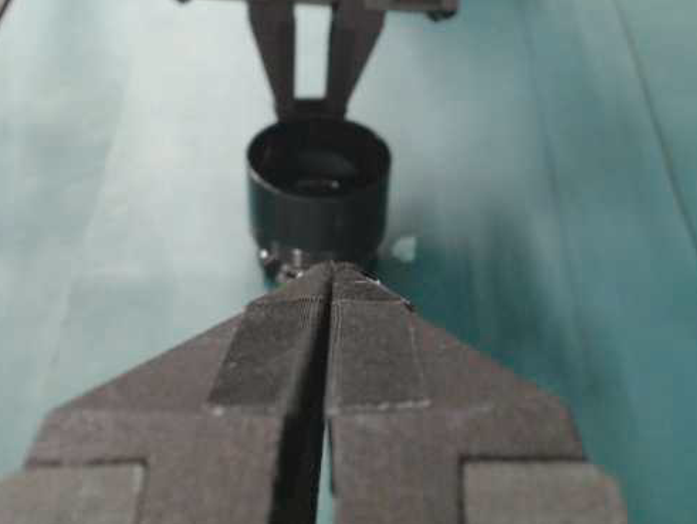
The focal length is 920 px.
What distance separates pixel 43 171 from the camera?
56.0cm

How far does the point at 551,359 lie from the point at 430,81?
8.82 inches

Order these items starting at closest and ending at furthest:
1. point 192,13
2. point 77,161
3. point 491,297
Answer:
point 491,297
point 77,161
point 192,13

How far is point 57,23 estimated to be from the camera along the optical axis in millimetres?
670

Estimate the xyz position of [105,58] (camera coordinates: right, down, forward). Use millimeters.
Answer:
(-165, -138, 633)

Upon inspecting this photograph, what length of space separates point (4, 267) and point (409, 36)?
297mm

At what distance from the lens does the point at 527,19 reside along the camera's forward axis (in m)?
0.618

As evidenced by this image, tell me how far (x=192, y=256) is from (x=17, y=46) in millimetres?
260

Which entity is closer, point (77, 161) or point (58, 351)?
point (58, 351)

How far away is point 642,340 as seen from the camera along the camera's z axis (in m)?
0.435

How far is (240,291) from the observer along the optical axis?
479 mm

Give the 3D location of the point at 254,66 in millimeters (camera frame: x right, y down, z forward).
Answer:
(-62, -129, 612)

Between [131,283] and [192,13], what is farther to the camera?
[192,13]

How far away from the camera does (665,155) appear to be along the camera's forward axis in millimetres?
518

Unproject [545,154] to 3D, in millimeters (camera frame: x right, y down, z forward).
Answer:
(113, -62, 528)

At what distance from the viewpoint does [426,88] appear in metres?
0.579

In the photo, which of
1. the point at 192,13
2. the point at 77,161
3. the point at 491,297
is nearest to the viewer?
the point at 491,297

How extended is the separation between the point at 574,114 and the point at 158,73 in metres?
0.271

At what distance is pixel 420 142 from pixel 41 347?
0.787 feet

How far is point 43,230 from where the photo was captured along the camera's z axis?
1.724 feet

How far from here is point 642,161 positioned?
51.7cm

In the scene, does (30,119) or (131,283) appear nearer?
(131,283)

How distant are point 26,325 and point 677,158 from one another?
14.35 inches
